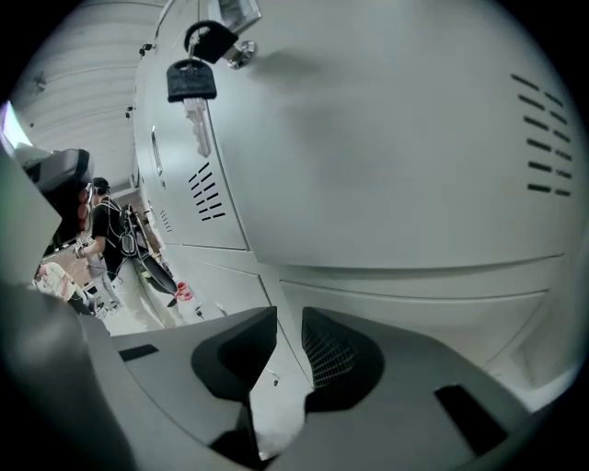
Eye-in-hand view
### The surface at (x=258, y=213) and the locker door seen at (x=387, y=155): which one is nearer to the camera?
The locker door seen at (x=387, y=155)

### Which is closer to where the photo was taken from, the surface at (x=218, y=195) or the surface at (x=274, y=293)?
The surface at (x=218, y=195)

### Camera-to-surface at (x=205, y=315) range? Roughly is fine.
56 cm

### Depth of the surface at (x=213, y=146) from the viewer? Roughly is fine.
10 cm

### Of the surface at (x=300, y=202) and the surface at (x=238, y=222), which sits deeper in the scene?
The surface at (x=238, y=222)

### Please give distance of the locker door seen at (x=387, y=155) from the surface at (x=258, y=213). Roughly is fine.
8 cm

